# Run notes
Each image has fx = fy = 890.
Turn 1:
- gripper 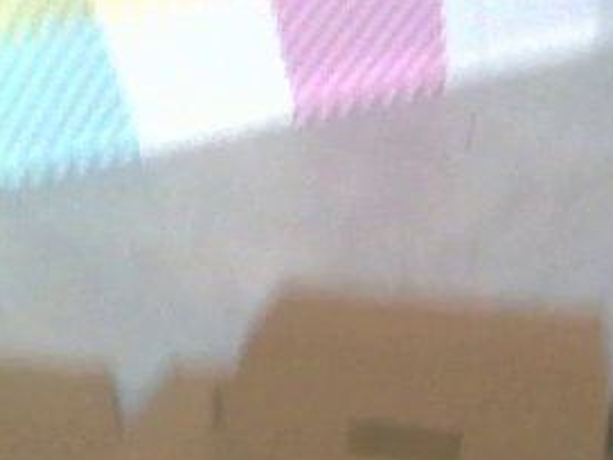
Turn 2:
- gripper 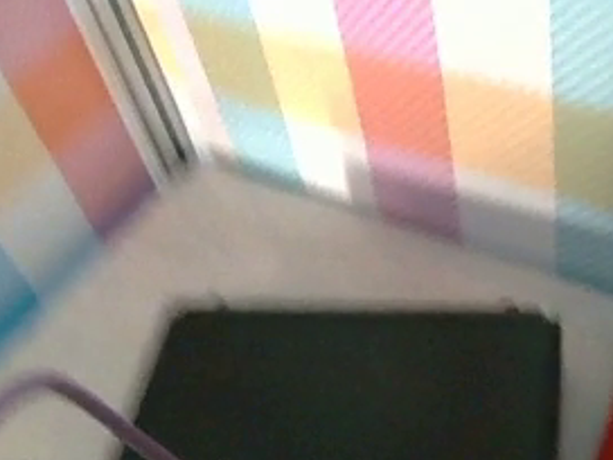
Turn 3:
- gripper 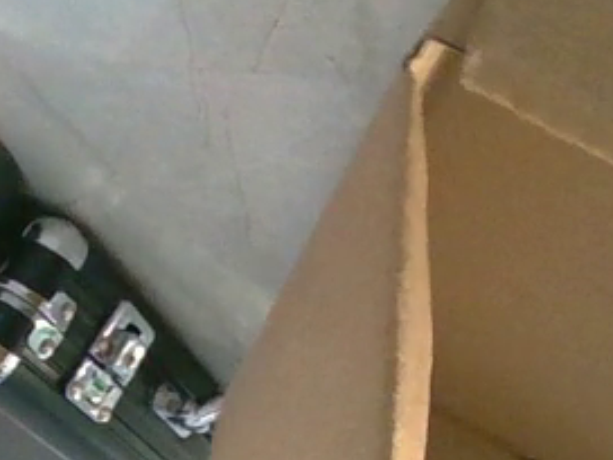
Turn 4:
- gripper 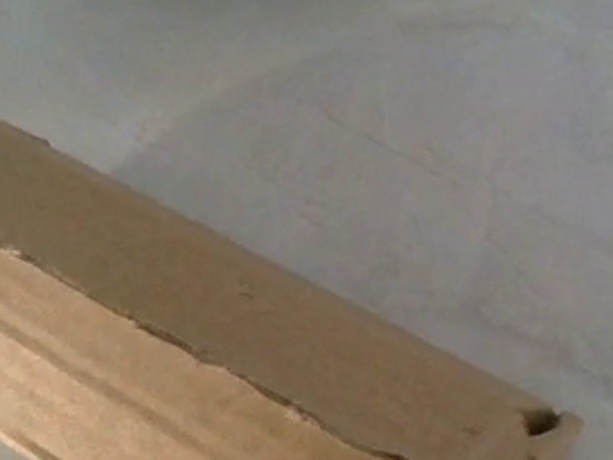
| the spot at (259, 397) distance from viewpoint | 11.7 cm |
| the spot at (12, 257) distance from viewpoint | 13.5 cm |
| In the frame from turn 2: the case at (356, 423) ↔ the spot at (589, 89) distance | 26.3 cm |
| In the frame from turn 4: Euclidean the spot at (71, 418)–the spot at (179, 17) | 24.2 cm |
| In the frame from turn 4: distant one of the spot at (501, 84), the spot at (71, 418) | The spot at (501, 84) |
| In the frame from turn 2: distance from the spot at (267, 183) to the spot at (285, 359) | 28.0 cm |
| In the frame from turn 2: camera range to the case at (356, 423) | 56.8 cm |
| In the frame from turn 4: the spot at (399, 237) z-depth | 29.4 cm |
